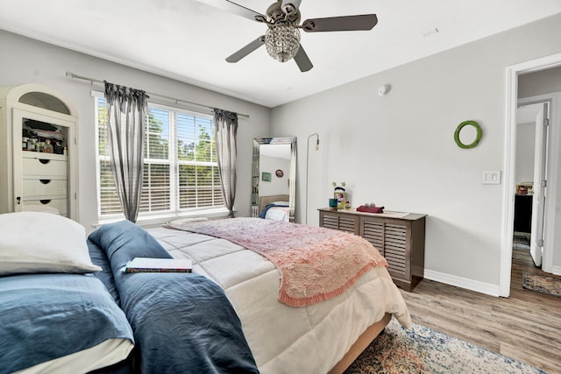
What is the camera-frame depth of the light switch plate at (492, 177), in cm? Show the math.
Edges: (482, 177), (501, 177)
Real size parallel to the image plane ~ 19.1 cm
Size in the image = 501 - 482 = 19 px
Focal length ~ 240 px
Depth = focal length * real size / size in the image = 240 * 19.1 / 19 = 241.3 cm
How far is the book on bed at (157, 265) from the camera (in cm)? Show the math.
Edges: (123, 266), (192, 266)
Real size parallel to the image plane ~ 29.0 cm
Size in the image = 192 - 123 = 69 px
Depth = focal length * real size / size in the image = 240 * 29.0 / 69 = 100.9 cm
